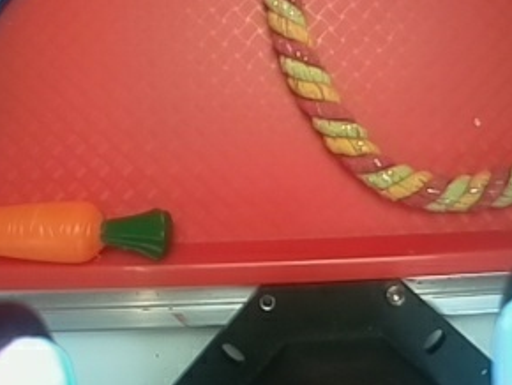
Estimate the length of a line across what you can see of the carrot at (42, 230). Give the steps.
True size ≈ 2.5 cm
Edges: (42, 203), (42, 260)
Size in pixels = 260 − 203 = 57 px
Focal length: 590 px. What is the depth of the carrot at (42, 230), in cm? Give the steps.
Distance from the camera = focal length × true size ÷ size in pixels = 590 × 2.5 ÷ 57 = 25.9 cm
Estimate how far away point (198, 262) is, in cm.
25.9
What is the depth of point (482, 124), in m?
0.280
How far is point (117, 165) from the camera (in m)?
0.276
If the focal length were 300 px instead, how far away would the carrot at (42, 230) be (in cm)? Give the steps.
Distance from the camera = focal length × true size ÷ size in pixels = 300 × 2.5 ÷ 57 = 13.2 cm
